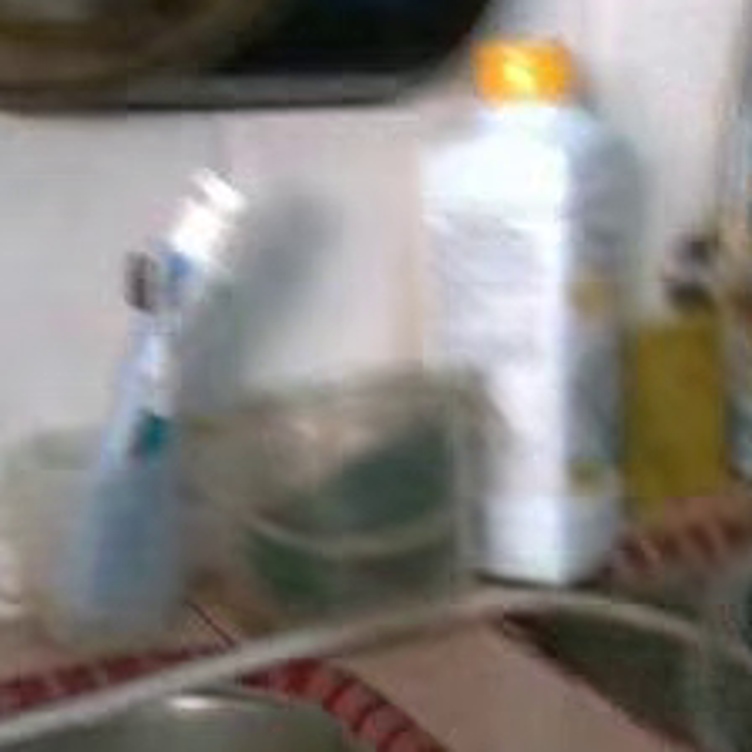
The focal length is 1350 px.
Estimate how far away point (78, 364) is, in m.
0.57
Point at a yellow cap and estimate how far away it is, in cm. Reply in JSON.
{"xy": [515, 72], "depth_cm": 55.0}
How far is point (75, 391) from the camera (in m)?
0.58
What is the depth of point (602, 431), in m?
0.58
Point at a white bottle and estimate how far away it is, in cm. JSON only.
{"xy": [528, 193], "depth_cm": 53.7}
